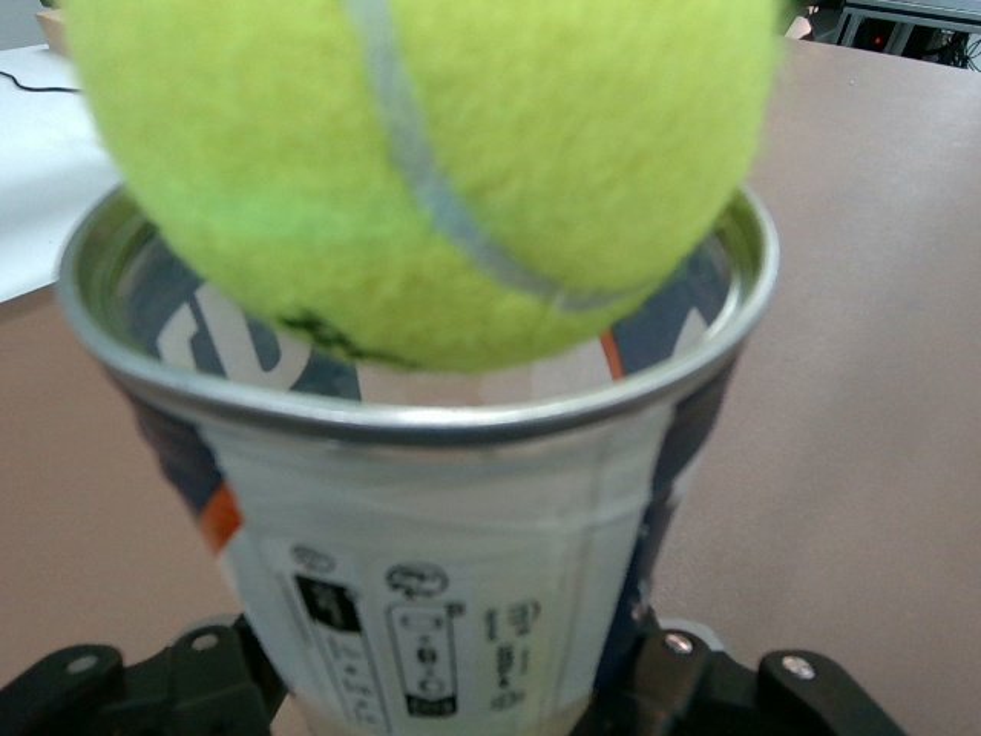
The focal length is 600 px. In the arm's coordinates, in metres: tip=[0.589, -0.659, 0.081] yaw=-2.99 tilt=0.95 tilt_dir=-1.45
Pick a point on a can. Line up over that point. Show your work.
Can: at (446, 569)
Spot straight below the gripper: (462, 711)
Error right in the picture ≈ 0.003 m
Error up in the picture ≈ -0.048 m, after correcting for the viewing angle (in raw pixels, the point is above the landing spot)
Picture right, in the arm's axes = (cos(yaw), sin(yaw)) = (cos(-2.99), sin(-2.99)) = (-0.989, -0.151)
Picture up, in the arm's axes = (-sin(yaw), cos(yaw)) = (0.151, -0.989)
Move = error right × picture right + error up × picture up = 0.003 × (-0.989, -0.151) + (-0.048) × (0.151, -0.989) = (-0.010, 0.047) m
New position = tip + move = (0.589, -0.659) + (-0.010, 0.047) = (0.579, -0.612) m
Distance to move = √((-0.010)² + 0.047²) = 0.048 m
Lined up already (within 0.02 m)? 0.048 ≥ 0.02, so no
